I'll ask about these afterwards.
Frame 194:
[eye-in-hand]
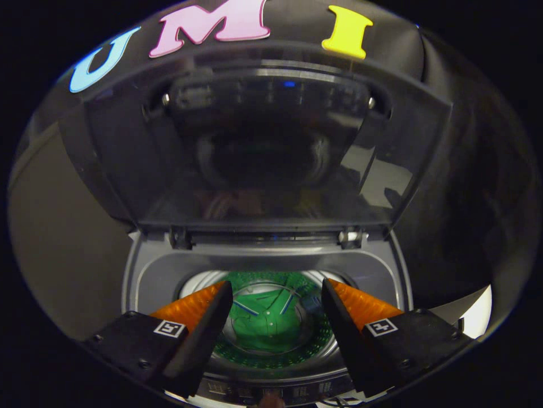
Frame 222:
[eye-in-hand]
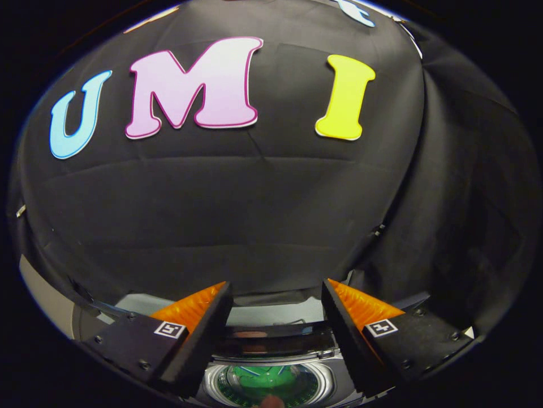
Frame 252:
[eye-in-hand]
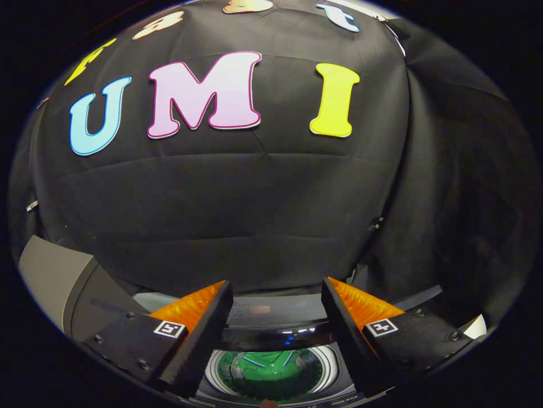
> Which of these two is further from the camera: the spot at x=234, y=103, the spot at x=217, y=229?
The spot at x=217, y=229
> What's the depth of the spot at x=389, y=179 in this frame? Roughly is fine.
Around 67 cm
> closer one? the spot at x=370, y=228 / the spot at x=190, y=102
The spot at x=190, y=102
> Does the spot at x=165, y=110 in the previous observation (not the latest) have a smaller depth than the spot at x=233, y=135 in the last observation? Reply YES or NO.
YES
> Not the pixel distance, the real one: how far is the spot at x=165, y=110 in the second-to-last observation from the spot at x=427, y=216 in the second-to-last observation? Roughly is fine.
Around 92 cm
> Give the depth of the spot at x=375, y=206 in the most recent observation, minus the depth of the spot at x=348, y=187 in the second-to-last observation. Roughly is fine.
14 cm
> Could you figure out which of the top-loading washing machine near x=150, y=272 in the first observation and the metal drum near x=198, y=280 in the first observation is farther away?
The metal drum
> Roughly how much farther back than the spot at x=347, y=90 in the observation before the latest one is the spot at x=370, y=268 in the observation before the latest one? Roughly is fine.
Around 34 cm
